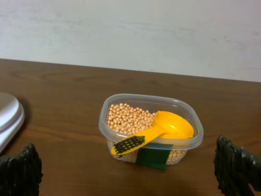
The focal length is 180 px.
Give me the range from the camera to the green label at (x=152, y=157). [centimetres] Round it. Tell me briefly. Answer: Close to 27 centimetres.
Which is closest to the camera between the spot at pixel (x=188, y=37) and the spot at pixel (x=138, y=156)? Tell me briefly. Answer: Closer: the spot at pixel (x=138, y=156)
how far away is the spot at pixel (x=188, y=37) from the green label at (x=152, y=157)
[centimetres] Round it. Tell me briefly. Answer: Roughly 44 centimetres in a straight line.
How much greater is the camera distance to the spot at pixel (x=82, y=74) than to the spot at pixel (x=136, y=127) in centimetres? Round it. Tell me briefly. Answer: Around 26 centimetres, I think.
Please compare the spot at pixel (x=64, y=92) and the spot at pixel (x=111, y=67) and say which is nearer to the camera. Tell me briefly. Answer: The spot at pixel (x=64, y=92) sits closer.
